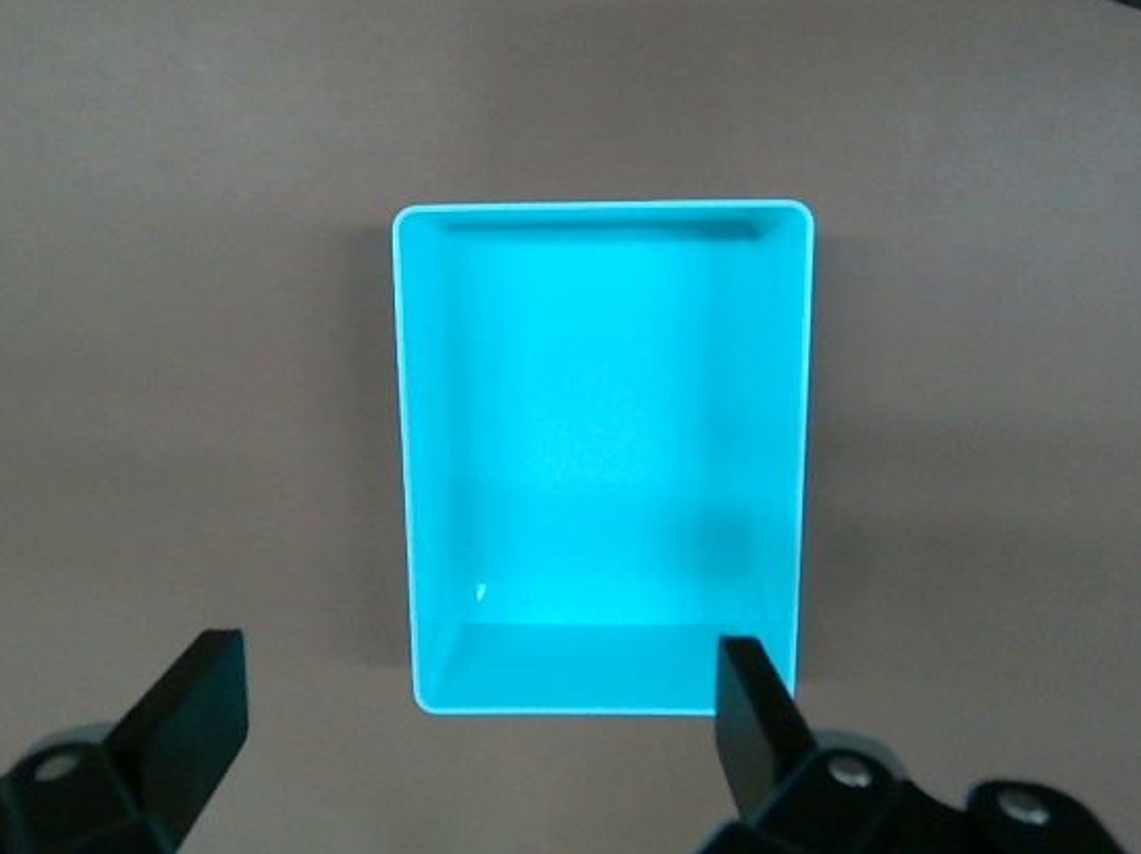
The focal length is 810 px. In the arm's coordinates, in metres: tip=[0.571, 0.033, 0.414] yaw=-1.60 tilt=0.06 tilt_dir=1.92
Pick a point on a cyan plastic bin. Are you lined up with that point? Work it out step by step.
Cyan plastic bin: pixel (603, 356)
Where the gripper would land: (553, 365)
Gap right in the image ≈ 0.035 m
Gap up in the image ≈ 0.006 m
Image right, in the arm's axes = (cos(yaw), sin(yaw)) = (cos(-1.60), sin(-1.60)) = (-0.029, -1.000)
Image up, in the arm's axes = (-sin(yaw), cos(yaw)) = (1.000, -0.029)
Move = gap right × image right + gap up × image up = 0.035 × (-0.029, -1.000) + 0.006 × (1.000, -0.029) = (0.005, -0.035) m
New position = tip + move = (0.571, 0.033) + (0.005, -0.035) = (0.576, -0.002) m
Length of the move = √(0.005² + (-0.035)²) = 0.035 m
Lined up (within 0.02 m)? 0.035 ≥ 0.02, so no
